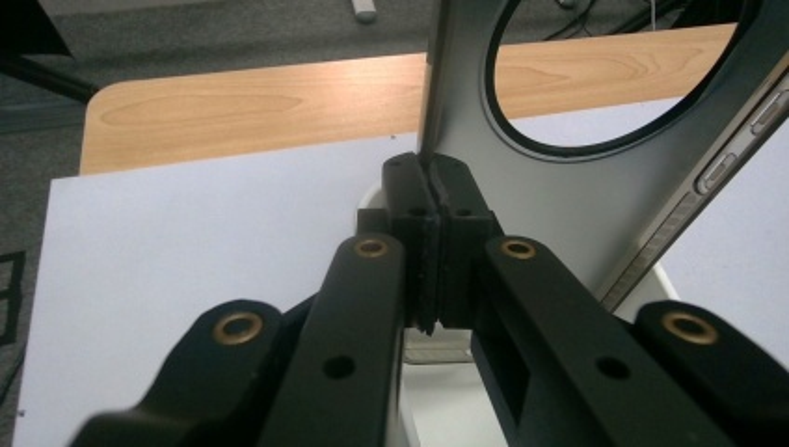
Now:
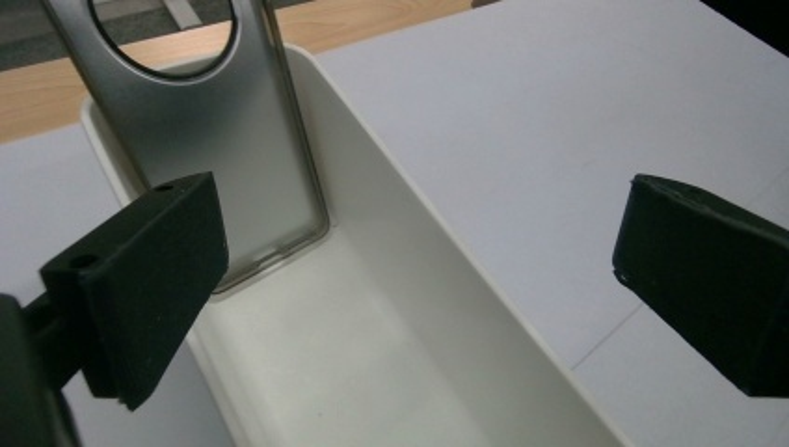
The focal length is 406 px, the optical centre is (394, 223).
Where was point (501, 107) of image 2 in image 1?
[757, 235]
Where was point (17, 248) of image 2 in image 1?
[218, 280]
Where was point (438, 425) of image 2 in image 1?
out of view
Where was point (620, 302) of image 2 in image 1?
out of view
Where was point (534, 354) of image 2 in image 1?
out of view
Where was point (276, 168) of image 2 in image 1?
hidden
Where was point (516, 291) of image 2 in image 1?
out of view
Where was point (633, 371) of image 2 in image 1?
out of view
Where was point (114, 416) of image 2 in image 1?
out of view
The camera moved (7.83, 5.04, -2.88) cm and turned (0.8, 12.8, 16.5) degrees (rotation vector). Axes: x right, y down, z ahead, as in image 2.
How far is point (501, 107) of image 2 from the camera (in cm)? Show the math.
Match in image 1: (757, 235)
Lens distortion: small
With the camera's turn undone = (757, 235) rotated by (-0.8, -12.8, -16.5) degrees = (611, 162)
Disparity in x = 611 - 501 = 110 px
Pixels from centre = 611 - 394 = 217 px
Depth = (focal length * move right - pixels from centre * move ahead) / disparity = (406 * 7.83 - 217 * (-2.88)) / 110 = (3178.98 - (-624.96)) / 110 = 3803.94 / 110 = 34.6 cm
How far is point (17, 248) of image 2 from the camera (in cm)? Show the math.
Match in image 1: (218, 280)
Lens distortion: small
With the camera's turn undone = (218, 280) rotated by (-0.8, -12.8, -16.5) degrees = (126, 362)
Disparity in y = 362 - 248 = 114 px
Pixels from centre = 362 - 223 = 139 px
Depth = (focal length * move down - pixels from centre * move ahead) / disparity = (406 * 5.04 - 139 * (-2.88)) / 114 = (2046.24 - (-400.32)) / 114 = 2446.56 / 114 = 21.5 cm
